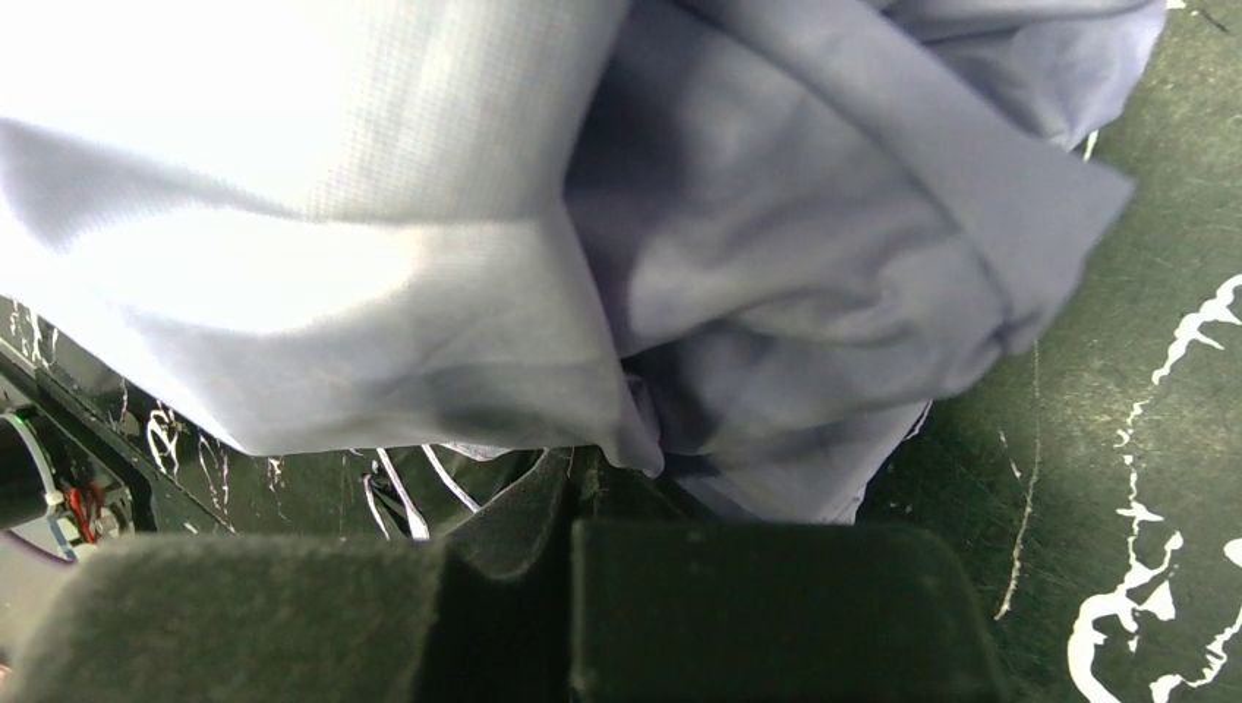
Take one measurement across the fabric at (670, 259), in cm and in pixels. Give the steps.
Actual size ≈ 15.2 cm
Opposite edges: (12, 259), (1083, 259)
Size in the image = 1083 - 12 = 1071 px
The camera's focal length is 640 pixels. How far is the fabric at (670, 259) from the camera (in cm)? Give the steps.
Depth = focal length * actual size / size in the image = 640 * 15.2 / 1071 = 9.1 cm
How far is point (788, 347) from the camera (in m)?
0.110
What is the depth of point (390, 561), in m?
0.033
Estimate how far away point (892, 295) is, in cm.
9.7
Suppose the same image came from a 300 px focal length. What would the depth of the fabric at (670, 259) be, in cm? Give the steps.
Depth = focal length * actual size / size in the image = 300 * 15.2 / 1071 = 4.3 cm
